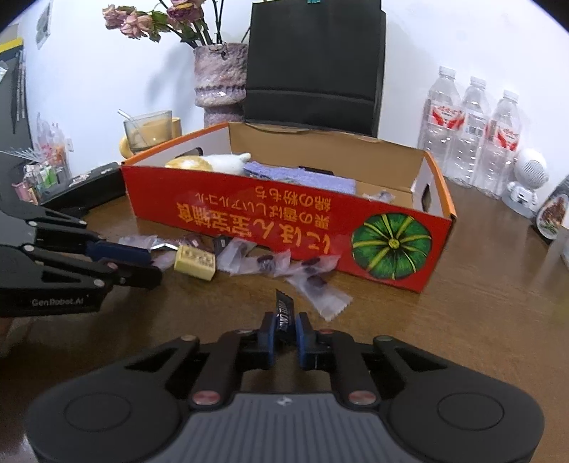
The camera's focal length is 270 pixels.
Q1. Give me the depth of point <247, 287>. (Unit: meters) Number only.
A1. 0.197

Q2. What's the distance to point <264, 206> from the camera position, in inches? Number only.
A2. 8.1

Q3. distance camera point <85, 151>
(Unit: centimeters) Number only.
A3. 106.4

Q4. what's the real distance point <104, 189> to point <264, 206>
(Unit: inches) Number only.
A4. 11.0

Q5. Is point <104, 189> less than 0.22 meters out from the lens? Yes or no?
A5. no

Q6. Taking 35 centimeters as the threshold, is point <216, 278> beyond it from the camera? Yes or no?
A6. no

